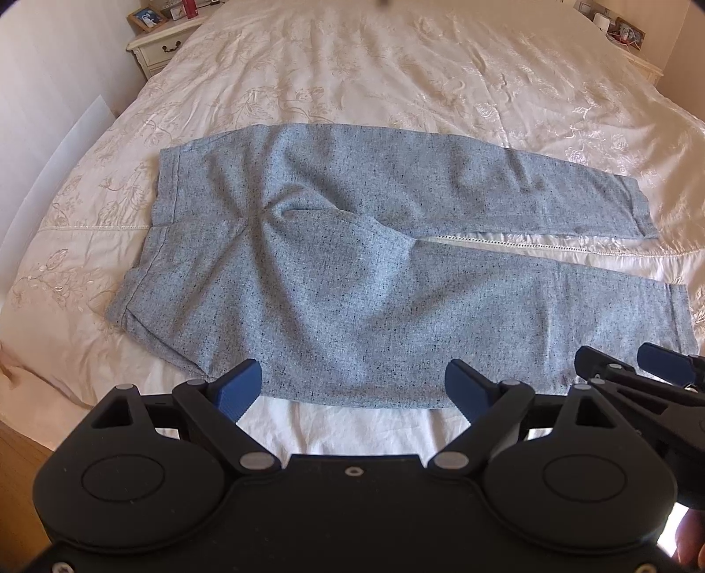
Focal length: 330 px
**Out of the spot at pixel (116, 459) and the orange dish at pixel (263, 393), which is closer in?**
No orange dish in this image.

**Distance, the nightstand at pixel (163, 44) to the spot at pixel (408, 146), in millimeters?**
1586

